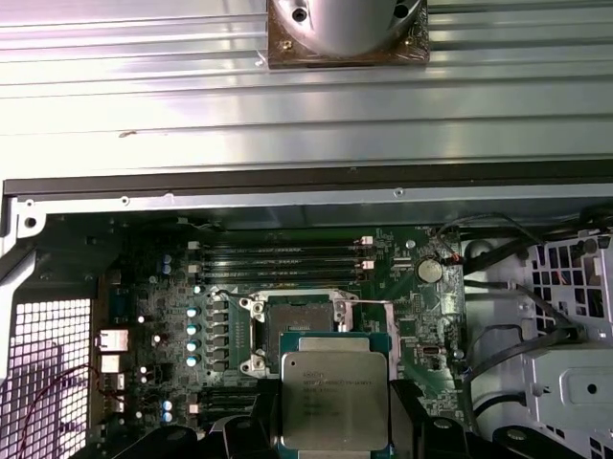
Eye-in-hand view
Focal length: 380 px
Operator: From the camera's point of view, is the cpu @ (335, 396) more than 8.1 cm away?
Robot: Yep.
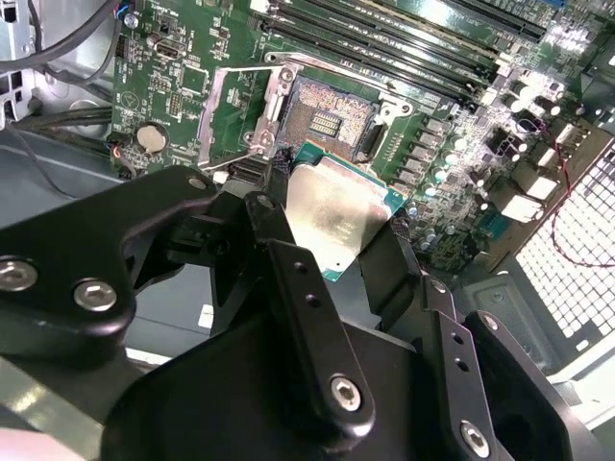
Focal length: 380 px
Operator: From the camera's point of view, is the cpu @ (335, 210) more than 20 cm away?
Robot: Nope.
